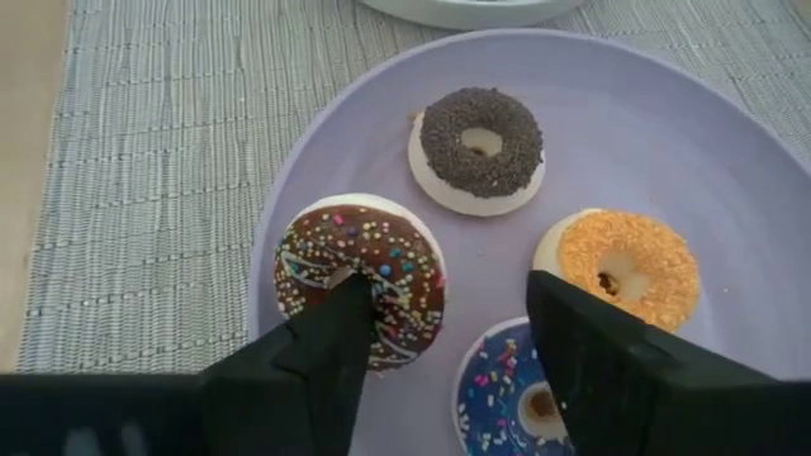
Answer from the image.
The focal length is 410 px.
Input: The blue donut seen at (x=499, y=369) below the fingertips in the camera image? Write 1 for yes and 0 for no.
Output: 1
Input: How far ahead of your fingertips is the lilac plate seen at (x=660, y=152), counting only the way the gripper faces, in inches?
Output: 2.9 inches
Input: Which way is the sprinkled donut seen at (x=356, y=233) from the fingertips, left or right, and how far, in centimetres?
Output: 2.1 centimetres left
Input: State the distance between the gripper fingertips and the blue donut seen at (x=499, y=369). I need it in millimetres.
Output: 25 millimetres
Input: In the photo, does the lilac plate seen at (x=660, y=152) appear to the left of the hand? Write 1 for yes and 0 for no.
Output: 0
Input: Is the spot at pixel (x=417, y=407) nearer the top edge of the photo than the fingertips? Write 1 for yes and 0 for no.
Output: 0
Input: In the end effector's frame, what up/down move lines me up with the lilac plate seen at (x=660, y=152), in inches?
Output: 1.0 inches up
